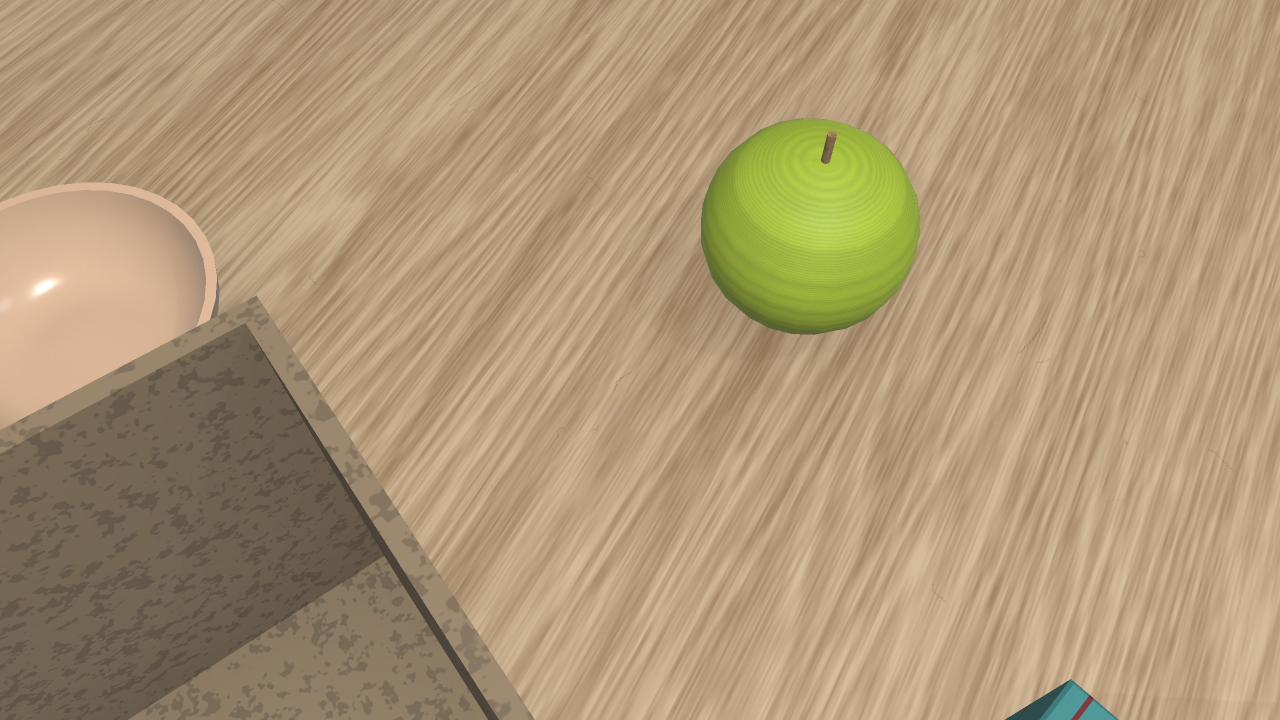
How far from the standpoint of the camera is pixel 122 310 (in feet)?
1.019

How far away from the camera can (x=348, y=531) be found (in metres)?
0.251

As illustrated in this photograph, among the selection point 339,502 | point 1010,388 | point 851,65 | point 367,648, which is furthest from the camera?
point 851,65

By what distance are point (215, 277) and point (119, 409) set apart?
0.127 m

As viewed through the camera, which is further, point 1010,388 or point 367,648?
point 1010,388

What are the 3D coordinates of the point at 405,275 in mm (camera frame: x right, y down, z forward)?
(-75, -27, 324)

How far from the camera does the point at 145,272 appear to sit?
0.314 metres

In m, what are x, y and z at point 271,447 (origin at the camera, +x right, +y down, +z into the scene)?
(-0.074, 0.018, 0.204)

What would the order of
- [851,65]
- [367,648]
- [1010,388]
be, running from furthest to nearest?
[851,65]
[1010,388]
[367,648]

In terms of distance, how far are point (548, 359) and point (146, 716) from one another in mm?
142

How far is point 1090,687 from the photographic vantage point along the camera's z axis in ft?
0.859

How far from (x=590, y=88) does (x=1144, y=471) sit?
8.73 inches

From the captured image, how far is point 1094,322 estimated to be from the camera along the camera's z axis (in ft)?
1.046

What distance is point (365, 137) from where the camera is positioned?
353mm

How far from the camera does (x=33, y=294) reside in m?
0.310

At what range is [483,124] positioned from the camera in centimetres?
35.7

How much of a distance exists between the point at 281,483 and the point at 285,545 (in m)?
0.027

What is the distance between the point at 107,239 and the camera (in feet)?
1.025

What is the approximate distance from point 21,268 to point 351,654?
0.161 metres

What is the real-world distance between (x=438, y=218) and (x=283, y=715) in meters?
0.160

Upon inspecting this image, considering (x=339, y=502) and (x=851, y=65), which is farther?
(x=851, y=65)

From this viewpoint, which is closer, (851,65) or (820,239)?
(820,239)

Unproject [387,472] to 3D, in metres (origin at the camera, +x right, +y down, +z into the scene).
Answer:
(-0.072, 0.032, 0.289)
